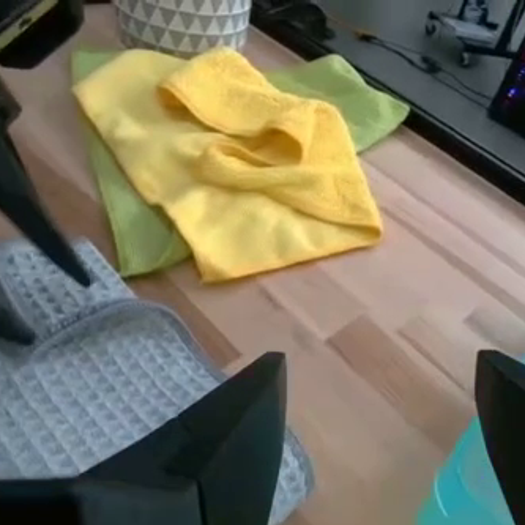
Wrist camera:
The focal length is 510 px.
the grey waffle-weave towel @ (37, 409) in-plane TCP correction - left 14.3 centimeters and down 7.4 centimeters
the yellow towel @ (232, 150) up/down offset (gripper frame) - up 1.5 centimeters
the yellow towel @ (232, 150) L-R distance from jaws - left 9.0 centimeters
